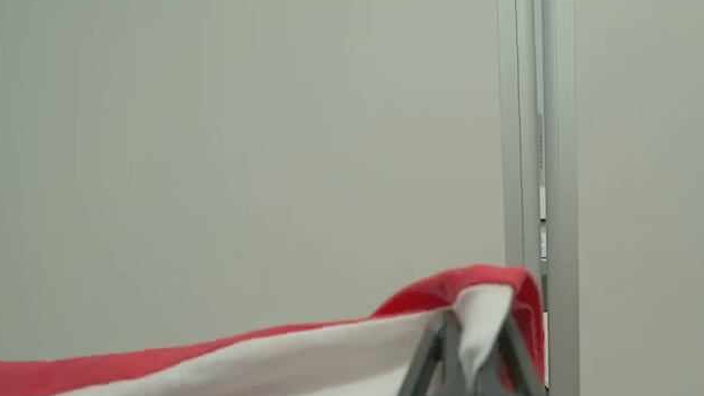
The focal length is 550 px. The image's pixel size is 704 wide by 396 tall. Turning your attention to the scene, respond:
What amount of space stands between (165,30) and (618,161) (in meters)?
0.589

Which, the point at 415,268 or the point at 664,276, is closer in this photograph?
the point at 664,276

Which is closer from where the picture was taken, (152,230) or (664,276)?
(664,276)

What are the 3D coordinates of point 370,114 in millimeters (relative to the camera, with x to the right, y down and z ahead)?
(23, -92, 642)

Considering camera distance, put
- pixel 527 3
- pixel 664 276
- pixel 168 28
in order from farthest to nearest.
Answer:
pixel 168 28, pixel 527 3, pixel 664 276

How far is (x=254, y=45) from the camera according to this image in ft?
2.372

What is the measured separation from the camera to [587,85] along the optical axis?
1.739ft

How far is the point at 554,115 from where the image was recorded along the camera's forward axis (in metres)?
0.542

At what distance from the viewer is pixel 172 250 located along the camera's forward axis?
0.766 m

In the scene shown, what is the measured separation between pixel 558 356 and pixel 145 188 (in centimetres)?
57.2

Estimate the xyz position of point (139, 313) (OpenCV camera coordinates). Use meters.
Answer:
(-0.281, 0.157, 0.787)

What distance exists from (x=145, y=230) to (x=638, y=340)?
2.072 feet

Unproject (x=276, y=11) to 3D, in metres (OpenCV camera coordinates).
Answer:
(-0.084, -0.215, 0.711)

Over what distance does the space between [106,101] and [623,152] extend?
0.672 meters

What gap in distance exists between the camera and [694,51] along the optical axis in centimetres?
48.0

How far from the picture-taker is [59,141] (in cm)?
87.2

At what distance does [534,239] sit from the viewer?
0.541 m

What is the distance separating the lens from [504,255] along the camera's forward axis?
55.2cm

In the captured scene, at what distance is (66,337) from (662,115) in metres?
0.831

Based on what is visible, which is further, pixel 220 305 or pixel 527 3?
pixel 220 305

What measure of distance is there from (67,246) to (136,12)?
0.334m

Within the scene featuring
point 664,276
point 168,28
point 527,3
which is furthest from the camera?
point 168,28

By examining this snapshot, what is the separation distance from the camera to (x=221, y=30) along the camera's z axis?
0.747 m
